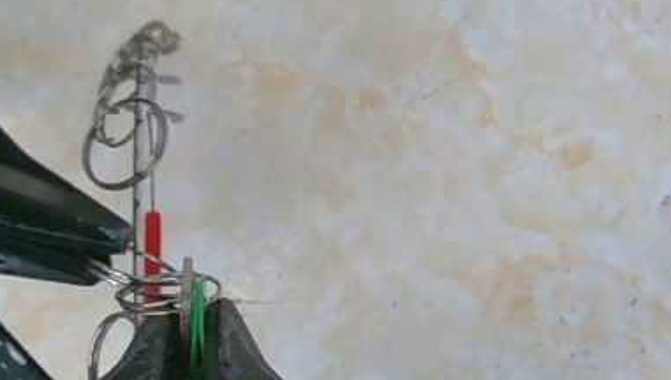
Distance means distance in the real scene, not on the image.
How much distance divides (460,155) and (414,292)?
0.073 metres

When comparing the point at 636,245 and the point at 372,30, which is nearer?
the point at 372,30

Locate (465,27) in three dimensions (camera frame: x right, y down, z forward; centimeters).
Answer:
(6.1, -7.9, 38.5)

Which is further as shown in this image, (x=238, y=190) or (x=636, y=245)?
(x=636, y=245)

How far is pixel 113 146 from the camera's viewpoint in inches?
13.82

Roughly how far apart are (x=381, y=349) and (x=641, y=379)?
150mm

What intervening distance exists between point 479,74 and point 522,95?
2.5 cm

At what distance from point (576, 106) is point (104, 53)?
236 millimetres

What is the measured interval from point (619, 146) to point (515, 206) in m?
0.062

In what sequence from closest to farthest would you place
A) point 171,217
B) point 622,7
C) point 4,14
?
point 4,14, point 171,217, point 622,7

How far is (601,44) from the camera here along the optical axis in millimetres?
404

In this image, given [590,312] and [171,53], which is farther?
[590,312]

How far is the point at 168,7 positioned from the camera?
1.140 ft

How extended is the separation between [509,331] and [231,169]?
172mm

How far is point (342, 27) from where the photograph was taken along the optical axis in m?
0.370

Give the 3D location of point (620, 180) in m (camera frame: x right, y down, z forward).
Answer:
(0.145, -0.005, 0.419)

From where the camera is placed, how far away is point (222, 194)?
368 mm

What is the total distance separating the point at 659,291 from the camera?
0.436m

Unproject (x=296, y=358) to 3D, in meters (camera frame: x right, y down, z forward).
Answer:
(-0.021, 0.086, 0.391)

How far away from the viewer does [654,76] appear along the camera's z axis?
1.358ft

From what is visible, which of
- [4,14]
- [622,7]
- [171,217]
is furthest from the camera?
[622,7]

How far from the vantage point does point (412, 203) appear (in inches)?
15.46

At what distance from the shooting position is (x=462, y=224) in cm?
40.1
